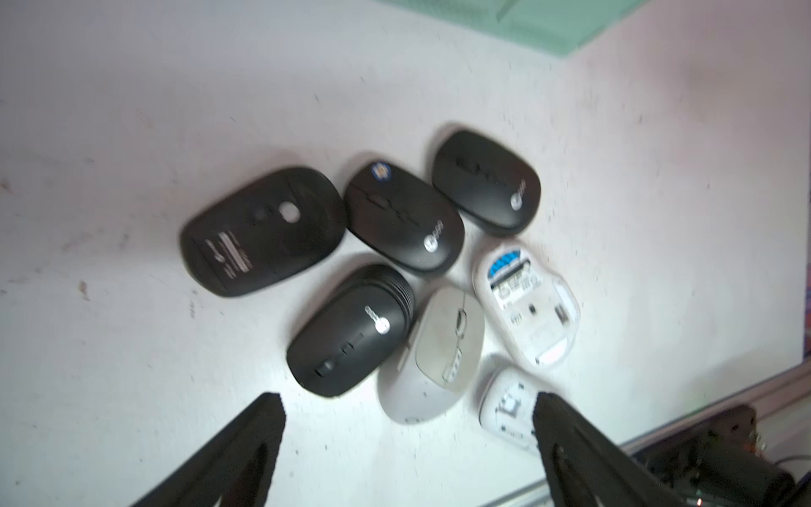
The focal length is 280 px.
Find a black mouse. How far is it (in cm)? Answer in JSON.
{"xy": [274, 227], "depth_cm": 16.8}
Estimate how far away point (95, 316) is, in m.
0.169
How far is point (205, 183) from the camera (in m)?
0.182
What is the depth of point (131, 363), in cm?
17.7
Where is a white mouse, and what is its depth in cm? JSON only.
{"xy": [426, 375], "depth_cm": 19.6}
